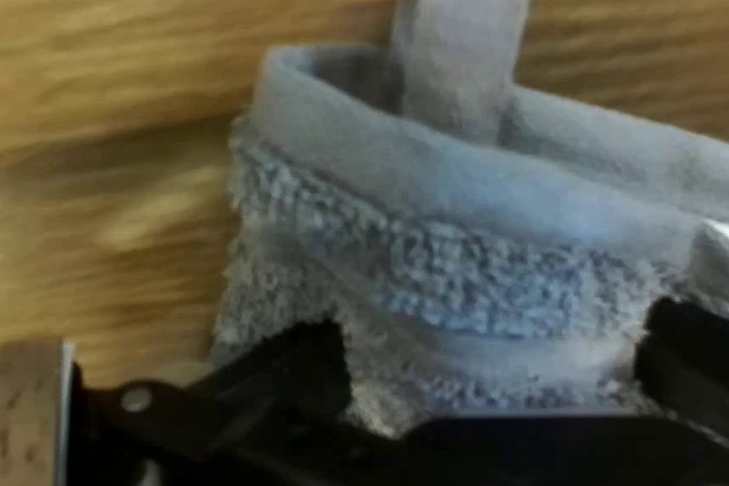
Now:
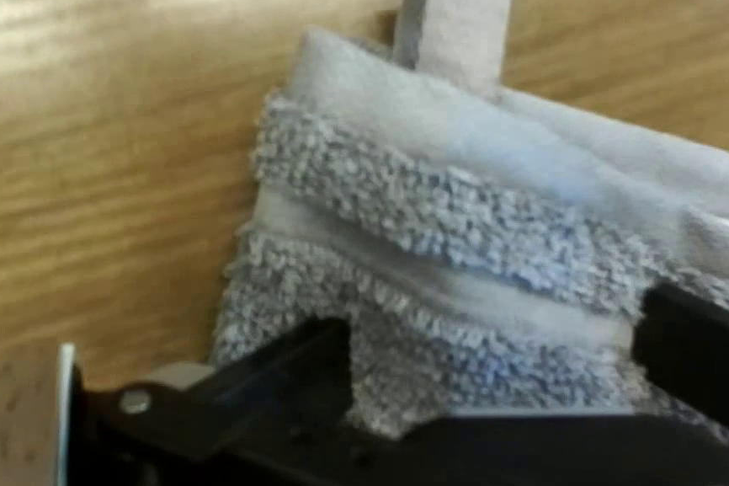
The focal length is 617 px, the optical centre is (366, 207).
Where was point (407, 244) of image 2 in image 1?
moved
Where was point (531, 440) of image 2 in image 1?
on the gripper
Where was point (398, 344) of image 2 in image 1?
on the gripper
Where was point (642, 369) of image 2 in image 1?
on the gripper
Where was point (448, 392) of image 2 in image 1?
on the gripper
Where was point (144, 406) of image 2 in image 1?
on the gripper
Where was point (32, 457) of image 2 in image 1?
on the gripper
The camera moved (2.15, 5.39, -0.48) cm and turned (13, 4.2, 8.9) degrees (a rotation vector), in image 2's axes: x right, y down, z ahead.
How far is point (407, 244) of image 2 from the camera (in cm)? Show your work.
Match in image 1: it moved, so can't triangulate
Depth by eye ~ 12.2 cm
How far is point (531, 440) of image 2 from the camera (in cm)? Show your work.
Match in image 1: it moves with the camera, so can't triangulate
Depth by eye ~ 8.4 cm
